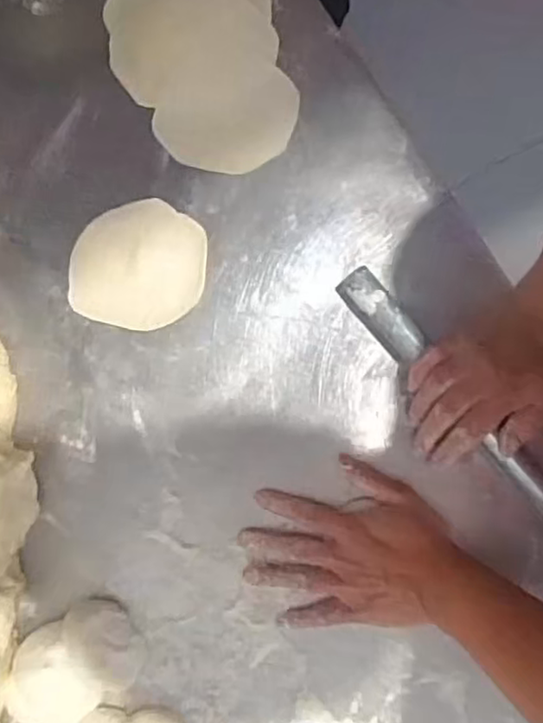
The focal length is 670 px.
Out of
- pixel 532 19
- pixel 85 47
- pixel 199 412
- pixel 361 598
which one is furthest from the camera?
pixel 532 19

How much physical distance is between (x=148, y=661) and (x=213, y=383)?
0.218m

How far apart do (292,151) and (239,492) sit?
0.298 m

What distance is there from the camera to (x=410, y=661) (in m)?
0.523

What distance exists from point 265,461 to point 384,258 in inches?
7.87

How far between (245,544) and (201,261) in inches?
9.31

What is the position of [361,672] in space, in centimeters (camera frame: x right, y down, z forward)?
(7.0, 23.9, 52.4)

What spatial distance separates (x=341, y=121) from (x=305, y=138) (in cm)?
3.5

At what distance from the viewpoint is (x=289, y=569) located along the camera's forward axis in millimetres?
517

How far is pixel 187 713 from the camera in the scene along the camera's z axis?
1.695ft

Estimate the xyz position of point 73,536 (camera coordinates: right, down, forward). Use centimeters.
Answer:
(-15.8, 14.0, 54.6)

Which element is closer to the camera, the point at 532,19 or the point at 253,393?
the point at 253,393

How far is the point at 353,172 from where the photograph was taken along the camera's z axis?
22.96 inches

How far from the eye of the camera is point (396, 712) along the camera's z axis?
20.44 inches

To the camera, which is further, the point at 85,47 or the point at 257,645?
the point at 85,47

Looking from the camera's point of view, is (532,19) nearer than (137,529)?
No

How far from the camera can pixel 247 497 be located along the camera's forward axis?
554 millimetres

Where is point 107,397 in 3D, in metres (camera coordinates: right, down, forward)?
(-0.136, 0.030, 0.562)

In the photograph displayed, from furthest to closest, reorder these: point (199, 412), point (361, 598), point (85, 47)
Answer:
point (85, 47), point (199, 412), point (361, 598)

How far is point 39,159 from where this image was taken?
595 millimetres

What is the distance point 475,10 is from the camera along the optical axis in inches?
64.74

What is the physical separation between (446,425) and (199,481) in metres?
0.203

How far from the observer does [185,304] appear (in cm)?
56.8
